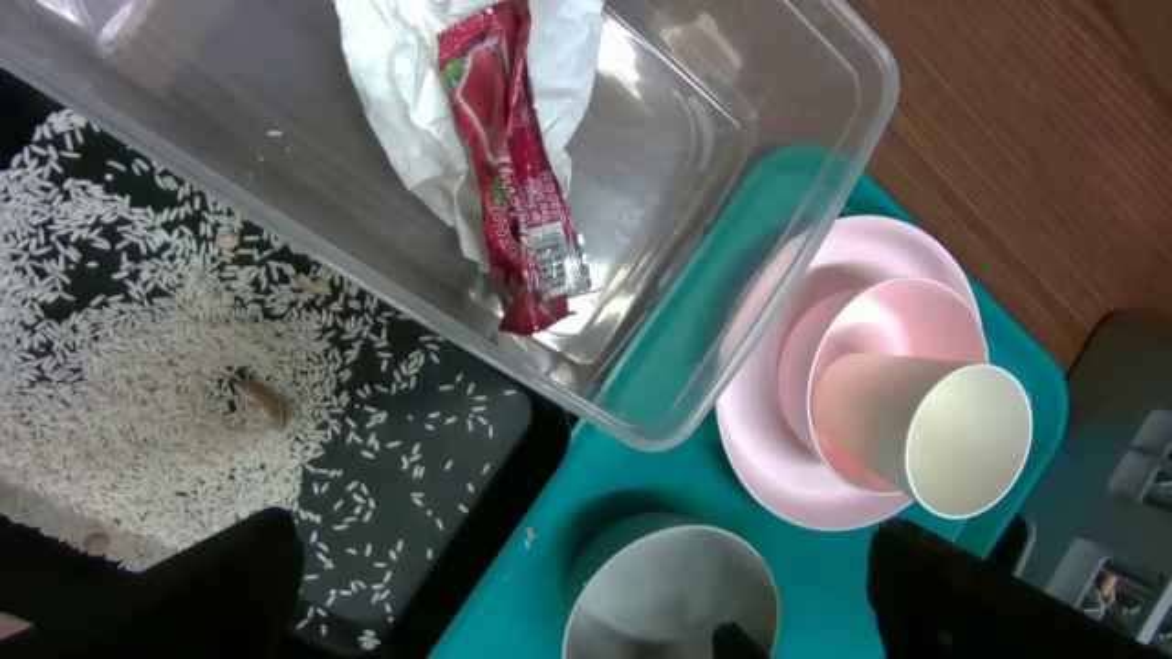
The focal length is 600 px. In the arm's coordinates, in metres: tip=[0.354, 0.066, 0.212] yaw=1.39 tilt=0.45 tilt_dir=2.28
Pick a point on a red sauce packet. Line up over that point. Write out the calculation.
Red sauce packet: at (535, 259)
Where the gripper would land: (462, 349)
Offset right in the picture ≈ 0.029 m
Offset up in the picture ≈ 0.045 m
Picture right, in the arm's axes = (cos(yaw), sin(yaw)) = (cos(1.39), sin(1.39)) = (0.180, 0.984)
Picture up, in the arm's axes = (-sin(yaw), cos(yaw)) = (-0.984, 0.180)
Move = offset right × picture right + offset up × picture up = 0.029 × (0.180, 0.984) + 0.045 × (-0.984, 0.180) = (-0.039, 0.037) m
Target = tip + move = (0.354, 0.066) + (-0.039, 0.037) = (0.315, 0.103) m
Length of the move = √((-0.039)² + 0.037²) = 0.054 m
Lined up before the move (within 0.02 m)? 0.054 ≥ 0.02, so no
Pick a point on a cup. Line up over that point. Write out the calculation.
Cup: at (929, 418)
Where the gripper would land: (462, 349)
Offset right in the picture ≈ 0.203 m
Offset up in the picture ≈ -0.025 m
Picture right, in the arm's axes = (cos(yaw), sin(yaw)) = (cos(1.39), sin(1.39)) = (0.180, 0.984)
Picture up, in the arm's axes = (-sin(yaw), cos(yaw)) = (-0.984, 0.180)
Move = offset right × picture right + offset up × picture up = 0.203 × (0.180, 0.984) + (-0.025) × (-0.984, 0.180) = (0.061, 0.195) m
Target = tip + move = (0.354, 0.066) + (0.061, 0.195) = (0.415, 0.261) m
Length of the move = √(0.061² + 0.195²) = 0.204 m
Lined up before the move (within 0.02 m)? 0.204 ≥ 0.02, so no
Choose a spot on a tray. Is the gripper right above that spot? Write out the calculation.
Tray: at (616, 482)
Where the gripper would land: (462, 349)
Offset right in the picture ≈ 0.083 m
Offset up in the picture ≈ -0.078 m
Picture right, in the arm's axes = (cos(yaw), sin(yaw)) = (cos(1.39), sin(1.39)) = (0.180, 0.984)
Picture up, in the arm's axes = (-sin(yaw), cos(yaw)) = (-0.984, 0.180)
Move = offset right × picture right + offset up × picture up = 0.083 × (0.180, 0.984) + (-0.078) × (-0.984, 0.180) = (0.092, 0.068) m
Target = tip + move = (0.354, 0.066) + (0.092, 0.068) = (0.446, 0.134) m
Length of the move = √(0.092² + 0.068²) = 0.114 m
Lined up (within 0.02 m)? 0.114 ≥ 0.02, so no
